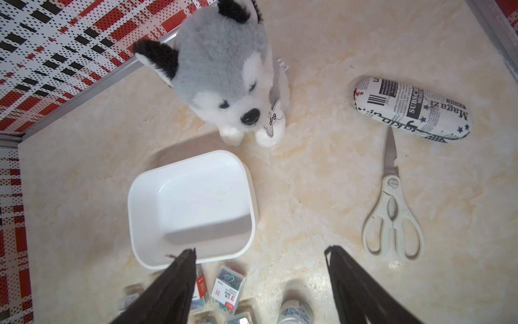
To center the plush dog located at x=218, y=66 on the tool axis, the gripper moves 3.9 cm to the left and 8.4 cm up.
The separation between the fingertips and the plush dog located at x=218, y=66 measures 14.6 cm.
